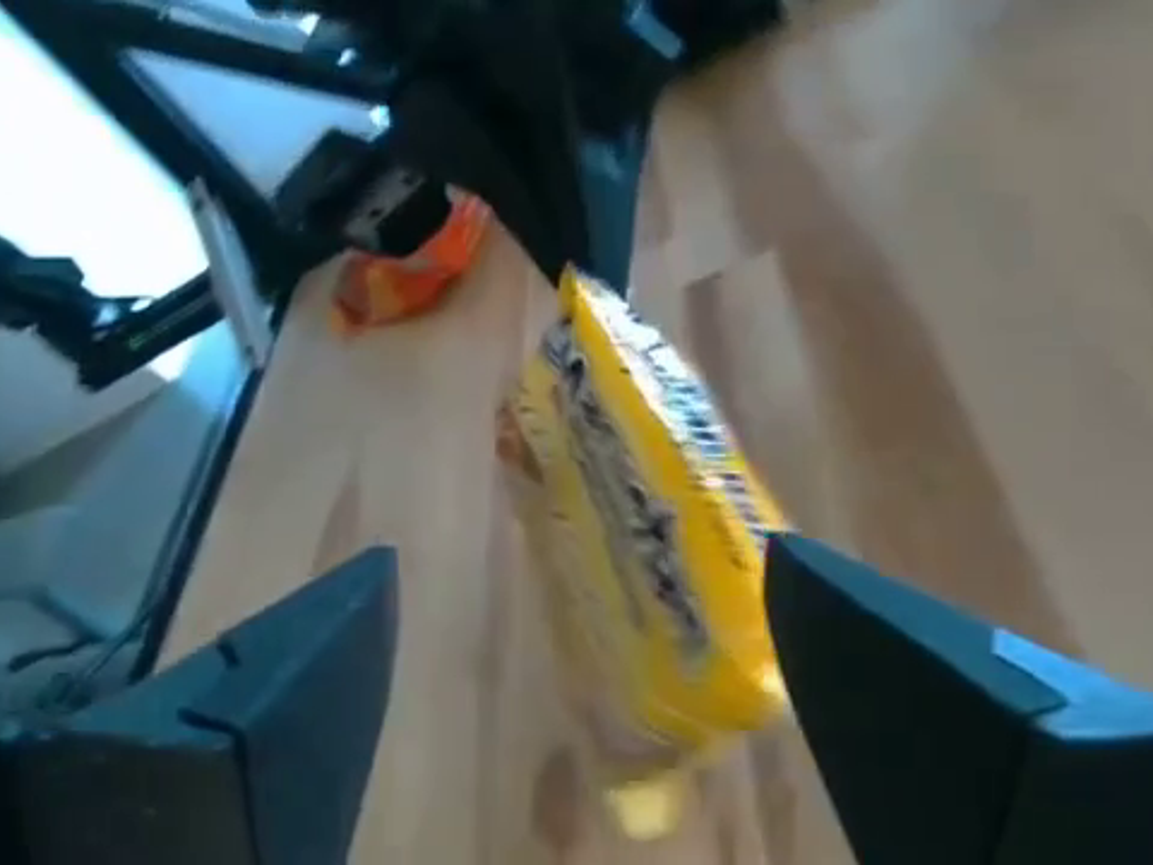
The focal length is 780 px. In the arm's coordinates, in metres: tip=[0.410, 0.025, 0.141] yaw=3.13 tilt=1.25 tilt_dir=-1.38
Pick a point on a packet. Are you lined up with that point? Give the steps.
Packet: at (661, 520)
Spot straight below the gripper: below the image
Error right in the image: about -0.004 m
Error up in the image: about 0.050 m
Image right, in the arm's axes = (cos(yaw), sin(yaw)) = (cos(3.13), sin(3.13)) = (-1.000, 0.012)
Image up, in the arm's axes = (-sin(yaw), cos(yaw)) = (-0.012, -1.000)
Move = error right * image right + error up * image up = -0.004 * (-1.000, 0.012) + 0.050 * (-0.012, -1.000) = (0.003, -0.050) m
Goal = tip + move = (0.410, 0.025) + (0.003, -0.050) = (0.413, -0.025) m
Length of the move = sqrt(0.003^2 + (-0.050)^2) = 0.050 m
Lined up (within 0.02 m)? 0.050 >= 0.02, so no
